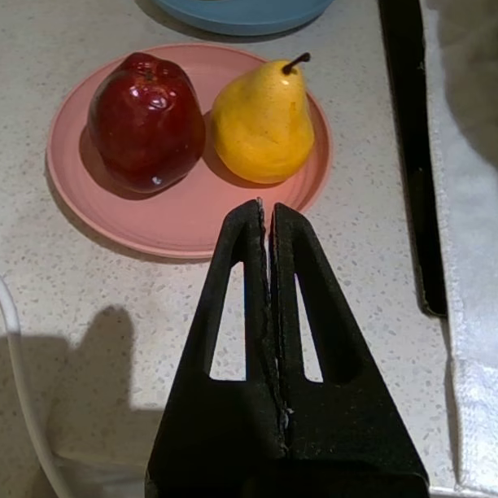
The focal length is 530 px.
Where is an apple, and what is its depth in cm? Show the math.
Position in the image: (147, 133)
Opposite edges: (116, 67), (178, 179)
Size in the image = √((178 - 116)² + (179 - 67)²) = 128 px
True size ≈ 7.7 cm
Depth = focal length × true size / size in the image = 530 × 7.7 / 128 = 31.9 cm
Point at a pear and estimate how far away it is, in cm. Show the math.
Position in the image: (259, 111)
Opposite edges: (260, 66), (265, 183)
Size in the image = √((265 - 260)² + (183 - 66)²) = 117 px
True size ≈ 7.4 cm
Depth = focal length × true size / size in the image = 530 × 7.4 / 117 = 33.5 cm
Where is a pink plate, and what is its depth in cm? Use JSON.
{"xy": [165, 223], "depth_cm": 34.0}
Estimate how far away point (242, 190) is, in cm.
35.8
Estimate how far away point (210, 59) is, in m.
0.418
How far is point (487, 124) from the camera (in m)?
0.391
